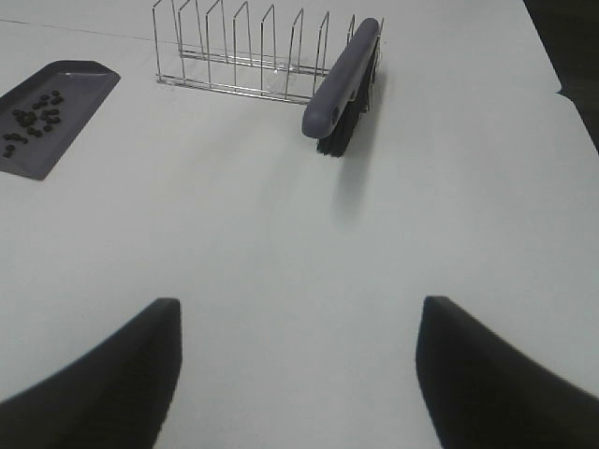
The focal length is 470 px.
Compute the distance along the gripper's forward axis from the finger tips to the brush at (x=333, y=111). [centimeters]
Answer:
about 31.9 cm
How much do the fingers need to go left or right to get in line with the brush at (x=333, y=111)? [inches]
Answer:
1.5 in right
